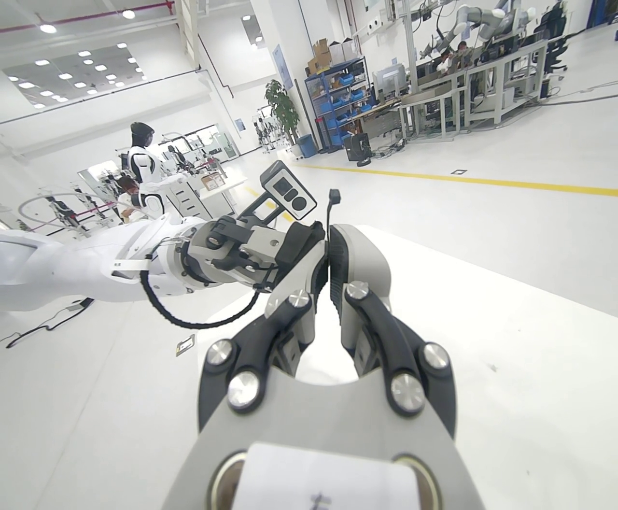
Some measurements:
Operator: Determine whether point x=508, y=469 is located at a distance greater than 0.4ft from the camera. Return a boolean.
Robot: True
Operator: How far does the camera sit from point x=128, y=29? Use feet.
Robot: 15.5
Operator: Checking: how far is point x=561, y=64 from my camera right now? Use feet.
Robot: 12.8
Operator: What's the distance to point x=124, y=379 from the camera position? Use feet.
Robot: 4.7
Operator: Checking: how far is point x=199, y=177 from my camera right now? Use feet.
Robot: 8.9
Operator: How much distance separates the camera from point x=552, y=257? Use feet.
Robot: 3.8
